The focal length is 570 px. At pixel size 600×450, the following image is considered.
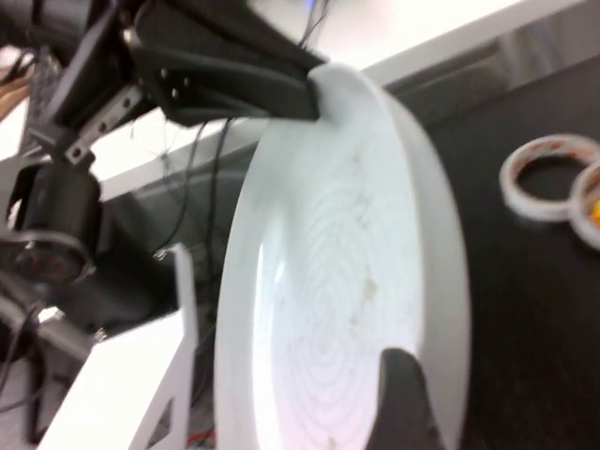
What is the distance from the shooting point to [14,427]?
0.612 metres

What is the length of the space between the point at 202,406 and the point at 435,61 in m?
0.508

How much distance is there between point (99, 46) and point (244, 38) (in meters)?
0.058

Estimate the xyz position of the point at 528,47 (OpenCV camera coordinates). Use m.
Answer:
(0.299, -0.247, 0.747)

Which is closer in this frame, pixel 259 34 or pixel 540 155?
pixel 259 34

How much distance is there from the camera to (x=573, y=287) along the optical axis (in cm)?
48.6

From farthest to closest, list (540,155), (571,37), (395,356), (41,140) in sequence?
1. (571,37)
2. (540,155)
3. (41,140)
4. (395,356)

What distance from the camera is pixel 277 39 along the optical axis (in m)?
0.238

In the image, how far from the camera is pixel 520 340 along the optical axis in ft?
1.560

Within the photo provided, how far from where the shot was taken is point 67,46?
23.2 cm

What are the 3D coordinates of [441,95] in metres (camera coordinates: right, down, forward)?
(0.187, -0.186, 0.749)

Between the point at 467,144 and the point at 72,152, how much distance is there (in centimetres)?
48.4

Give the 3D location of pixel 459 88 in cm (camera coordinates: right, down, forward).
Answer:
(21.0, -19.4, 74.4)

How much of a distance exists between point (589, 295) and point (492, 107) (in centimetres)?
25.4

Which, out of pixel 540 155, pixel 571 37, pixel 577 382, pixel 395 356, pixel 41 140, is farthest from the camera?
pixel 571 37

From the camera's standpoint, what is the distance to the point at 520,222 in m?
0.541

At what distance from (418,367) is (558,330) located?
418 millimetres

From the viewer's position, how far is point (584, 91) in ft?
1.981

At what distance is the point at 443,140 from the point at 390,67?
0.151 meters

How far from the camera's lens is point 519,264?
0.516 metres

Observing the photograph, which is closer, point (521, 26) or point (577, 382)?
point (577, 382)

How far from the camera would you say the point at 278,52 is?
0.237 m

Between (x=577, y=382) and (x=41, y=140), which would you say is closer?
(x=41, y=140)
